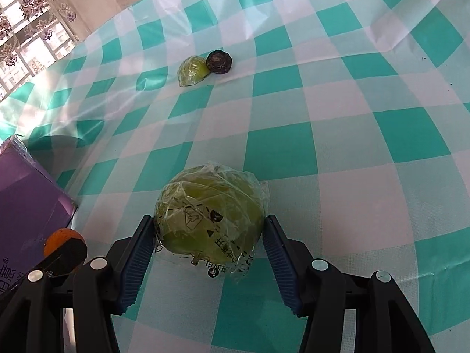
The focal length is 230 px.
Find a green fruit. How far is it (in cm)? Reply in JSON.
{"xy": [210, 209], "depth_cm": 9.9}
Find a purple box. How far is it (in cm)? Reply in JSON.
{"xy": [16, 204], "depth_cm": 17.4}
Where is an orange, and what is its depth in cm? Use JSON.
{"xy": [59, 236], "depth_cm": 14.0}
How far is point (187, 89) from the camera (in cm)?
32.3
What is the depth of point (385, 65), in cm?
17.8
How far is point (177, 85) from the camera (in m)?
0.356
